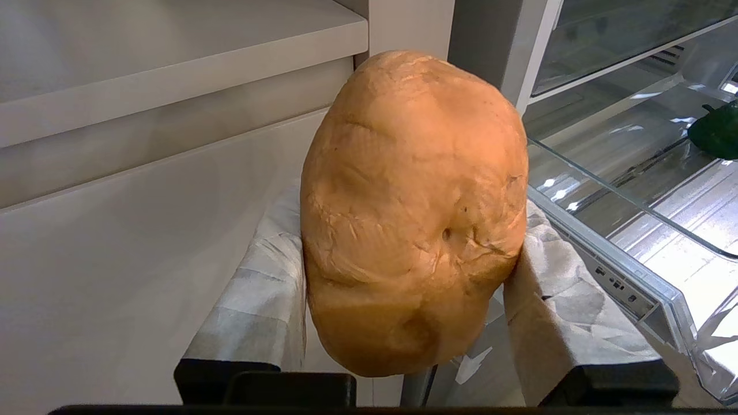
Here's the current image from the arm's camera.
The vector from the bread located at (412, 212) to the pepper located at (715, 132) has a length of 649mm.
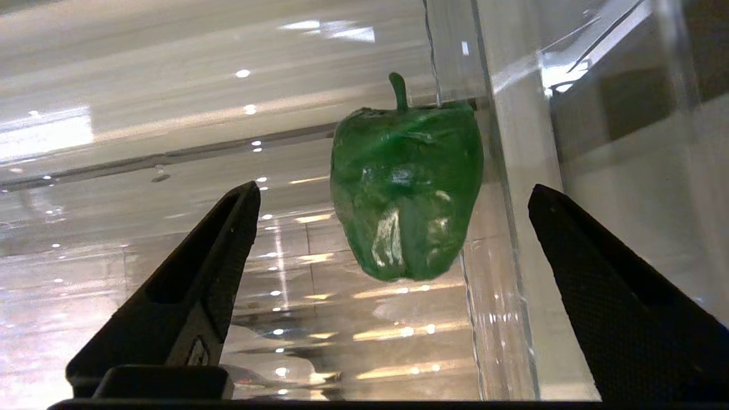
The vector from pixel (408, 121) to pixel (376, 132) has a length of 14mm.
